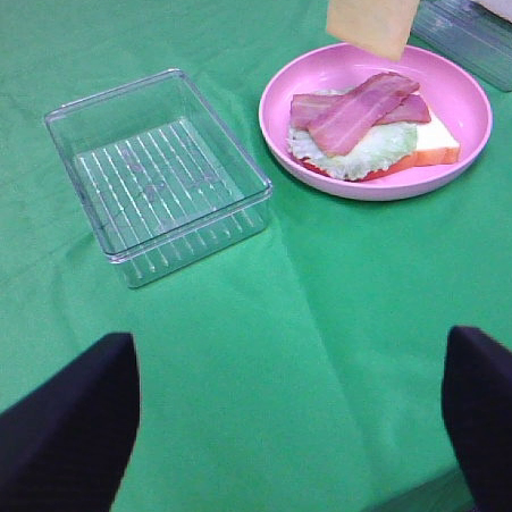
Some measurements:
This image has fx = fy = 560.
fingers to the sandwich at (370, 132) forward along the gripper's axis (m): 0.390
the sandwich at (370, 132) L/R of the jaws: right
